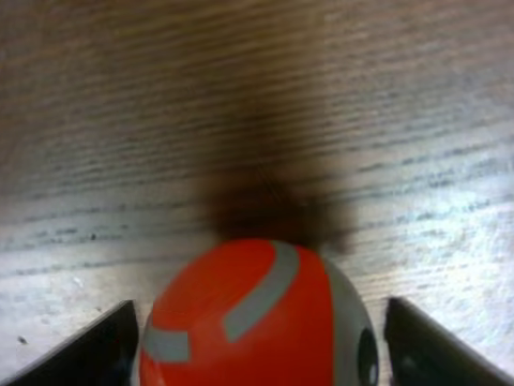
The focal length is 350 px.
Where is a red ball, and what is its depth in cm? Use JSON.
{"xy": [259, 321], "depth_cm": 6.6}
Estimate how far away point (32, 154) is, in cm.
10.0
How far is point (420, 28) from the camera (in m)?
0.08
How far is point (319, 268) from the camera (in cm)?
8.0
